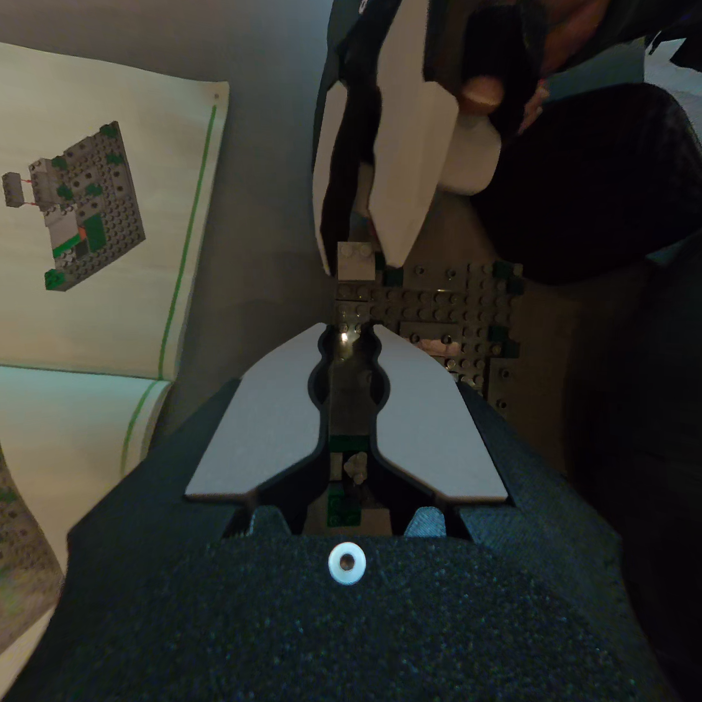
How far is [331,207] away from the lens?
0.150 meters

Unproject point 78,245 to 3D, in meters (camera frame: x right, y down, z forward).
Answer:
(-0.157, -0.062, 0.181)

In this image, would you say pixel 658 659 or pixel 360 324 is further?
pixel 658 659

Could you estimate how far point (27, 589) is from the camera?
153mm

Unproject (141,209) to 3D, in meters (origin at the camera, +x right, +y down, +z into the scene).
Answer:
(-0.126, -0.086, 0.189)

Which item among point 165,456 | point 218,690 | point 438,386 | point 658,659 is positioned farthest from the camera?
point 658,659

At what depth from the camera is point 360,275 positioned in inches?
5.34

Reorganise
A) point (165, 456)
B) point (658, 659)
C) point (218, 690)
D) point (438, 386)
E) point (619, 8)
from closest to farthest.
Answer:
point (218, 690), point (165, 456), point (438, 386), point (619, 8), point (658, 659)

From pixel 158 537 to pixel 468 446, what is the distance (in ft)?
0.218

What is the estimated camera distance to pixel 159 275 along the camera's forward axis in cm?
18.4

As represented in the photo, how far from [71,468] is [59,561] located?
0.163ft

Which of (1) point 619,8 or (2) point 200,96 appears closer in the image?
(1) point 619,8

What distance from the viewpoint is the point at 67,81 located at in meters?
0.196

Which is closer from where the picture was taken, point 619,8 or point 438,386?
point 438,386

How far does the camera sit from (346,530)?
17.7 cm

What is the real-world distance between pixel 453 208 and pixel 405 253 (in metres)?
0.129

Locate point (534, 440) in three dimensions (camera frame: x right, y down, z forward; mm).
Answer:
(119, 57, 197)

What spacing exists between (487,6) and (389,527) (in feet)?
0.747

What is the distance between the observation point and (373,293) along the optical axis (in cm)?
14.7

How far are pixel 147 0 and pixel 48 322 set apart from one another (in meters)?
0.230

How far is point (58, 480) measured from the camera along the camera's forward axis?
0.148 metres

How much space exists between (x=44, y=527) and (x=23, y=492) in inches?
0.79

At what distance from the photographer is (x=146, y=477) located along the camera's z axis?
2.59 inches
